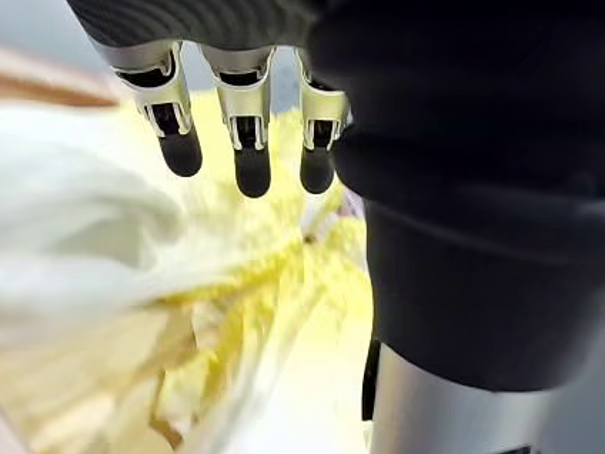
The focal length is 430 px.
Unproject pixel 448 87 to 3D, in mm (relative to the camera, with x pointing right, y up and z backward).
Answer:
(17, 16, -50)

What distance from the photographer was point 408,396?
0.07m

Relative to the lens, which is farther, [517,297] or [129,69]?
[129,69]

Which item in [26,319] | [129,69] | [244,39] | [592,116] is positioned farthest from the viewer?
[26,319]

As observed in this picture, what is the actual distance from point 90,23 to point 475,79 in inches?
3.27

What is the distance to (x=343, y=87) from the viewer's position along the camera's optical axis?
6.2 cm

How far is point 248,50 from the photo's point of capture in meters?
0.09

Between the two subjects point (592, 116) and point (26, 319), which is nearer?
point (592, 116)

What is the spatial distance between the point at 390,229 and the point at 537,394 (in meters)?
0.03

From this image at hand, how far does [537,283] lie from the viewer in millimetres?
55

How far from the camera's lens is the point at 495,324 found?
60mm

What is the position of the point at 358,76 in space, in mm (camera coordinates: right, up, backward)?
(7, 19, -57)

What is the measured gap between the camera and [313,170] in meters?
0.18

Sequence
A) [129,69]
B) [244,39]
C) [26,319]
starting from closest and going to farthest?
[244,39]
[129,69]
[26,319]

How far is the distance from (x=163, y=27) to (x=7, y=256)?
0.11 metres

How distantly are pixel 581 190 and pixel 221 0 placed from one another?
0.06 m

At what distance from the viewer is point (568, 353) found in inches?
2.37

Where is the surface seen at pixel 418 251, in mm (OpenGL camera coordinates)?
(17, -4, -61)

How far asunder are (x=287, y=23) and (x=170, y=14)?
0.082 feet

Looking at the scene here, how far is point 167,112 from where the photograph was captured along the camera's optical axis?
0.484 feet

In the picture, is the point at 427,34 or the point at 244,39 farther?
the point at 244,39

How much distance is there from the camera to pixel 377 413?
0.259 feet

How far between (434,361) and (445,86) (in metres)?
0.04
